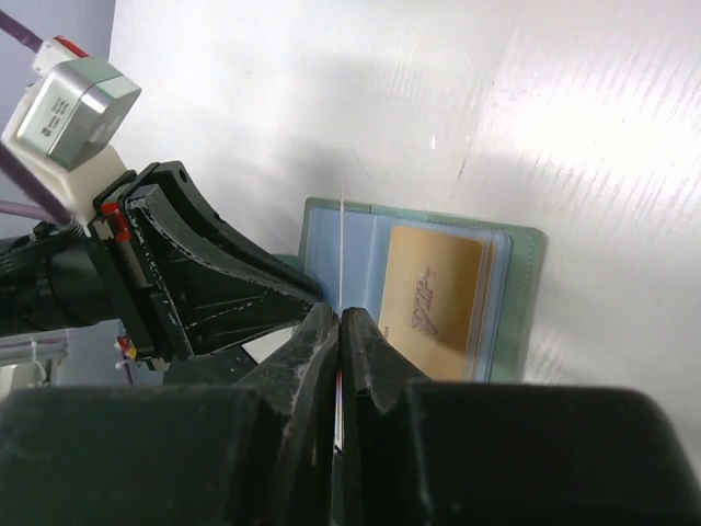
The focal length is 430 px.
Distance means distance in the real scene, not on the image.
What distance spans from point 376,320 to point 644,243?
5.26 inches

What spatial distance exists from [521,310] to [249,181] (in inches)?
9.35

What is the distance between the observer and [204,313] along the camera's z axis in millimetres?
243

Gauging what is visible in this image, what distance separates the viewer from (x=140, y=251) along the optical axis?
0.697 ft

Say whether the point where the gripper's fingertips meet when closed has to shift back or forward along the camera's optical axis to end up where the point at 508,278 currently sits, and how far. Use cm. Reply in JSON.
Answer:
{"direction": "forward", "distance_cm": 5.0}

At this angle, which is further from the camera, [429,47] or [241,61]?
[241,61]

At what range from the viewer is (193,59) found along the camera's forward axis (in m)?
0.418

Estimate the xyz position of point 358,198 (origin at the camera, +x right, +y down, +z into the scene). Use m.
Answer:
(0.007, -0.038, 0.267)

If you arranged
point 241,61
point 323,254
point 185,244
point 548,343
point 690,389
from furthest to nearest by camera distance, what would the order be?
point 241,61 > point 323,254 > point 185,244 > point 548,343 > point 690,389

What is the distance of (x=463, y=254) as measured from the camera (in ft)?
0.679

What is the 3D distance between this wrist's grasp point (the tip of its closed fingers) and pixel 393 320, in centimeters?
9.1

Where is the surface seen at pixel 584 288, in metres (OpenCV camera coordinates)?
(0.099, 0.012, 0.179)

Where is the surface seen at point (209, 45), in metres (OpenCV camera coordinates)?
(-0.128, -0.199, 0.397)

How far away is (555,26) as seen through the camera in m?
0.188

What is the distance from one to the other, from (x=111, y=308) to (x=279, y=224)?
0.130 metres

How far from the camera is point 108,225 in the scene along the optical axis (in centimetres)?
20.3

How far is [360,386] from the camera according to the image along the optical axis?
77 mm

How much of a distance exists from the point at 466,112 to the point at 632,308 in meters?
0.118

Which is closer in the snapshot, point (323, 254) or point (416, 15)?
point (416, 15)

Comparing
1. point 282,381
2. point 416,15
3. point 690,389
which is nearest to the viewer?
point 282,381

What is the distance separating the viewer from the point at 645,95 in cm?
16.5

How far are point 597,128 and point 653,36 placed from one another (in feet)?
0.120

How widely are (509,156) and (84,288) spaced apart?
0.225 metres

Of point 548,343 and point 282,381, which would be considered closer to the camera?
point 282,381

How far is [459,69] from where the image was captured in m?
0.220

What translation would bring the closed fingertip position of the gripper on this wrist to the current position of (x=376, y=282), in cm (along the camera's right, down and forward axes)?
(1.9, -0.6, 9.6)

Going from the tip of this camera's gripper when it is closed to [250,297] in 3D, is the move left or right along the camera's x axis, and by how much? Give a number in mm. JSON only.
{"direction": "left", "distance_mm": 53}
